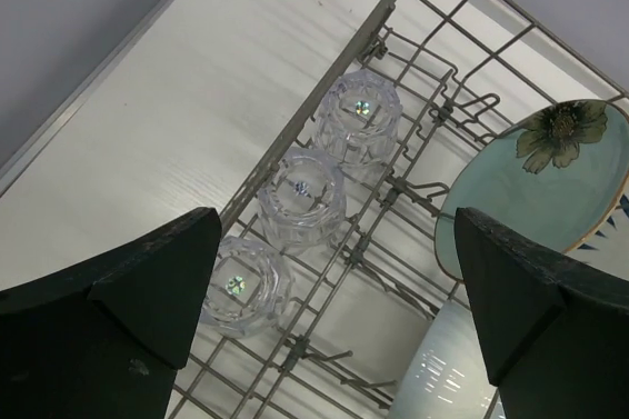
- In the picture, is moving to the plate at (550,178) from the centre a move away from or towards the right edge?
- towards
- If you covered the half of the photo that does show the glossy white bowl at (446,392), which half would stay visible, right or left?
- left
